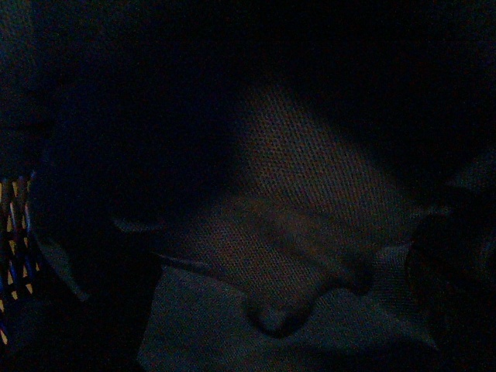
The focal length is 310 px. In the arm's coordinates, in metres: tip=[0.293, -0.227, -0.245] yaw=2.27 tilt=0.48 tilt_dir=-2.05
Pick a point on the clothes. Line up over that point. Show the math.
Clothes: pixel (295, 178)
Where the gripper would land: (272, 258)
Error right in the picture ≈ 0.007 m
Error up in the picture ≈ 0.027 m
Picture right, in the arm's axes = (cos(yaw), sin(yaw)) = (cos(2.27), sin(2.27)) = (-0.644, 0.765)
Picture up, in the arm's axes = (-sin(yaw), cos(yaw)) = (-0.765, -0.644)
Move = error right * picture right + error up * picture up = 0.007 * (-0.644, 0.765) + 0.027 * (-0.765, -0.644) = (-0.025, -0.012) m
Target = tip + move = (0.293, -0.227) + (-0.025, -0.012) = (0.268, -0.239) m
Distance to move = sqrt((-0.025)^2 + (-0.012)^2) = 0.028 m
Already lined up (within 0.02 m)? 0.028 >= 0.02, so no
